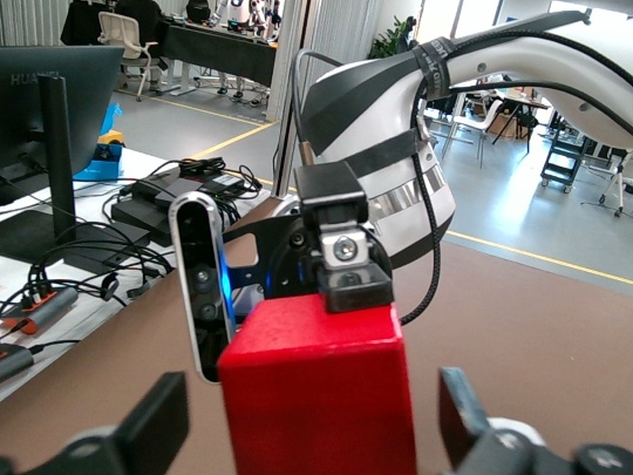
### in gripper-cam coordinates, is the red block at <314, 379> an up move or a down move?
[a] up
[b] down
a

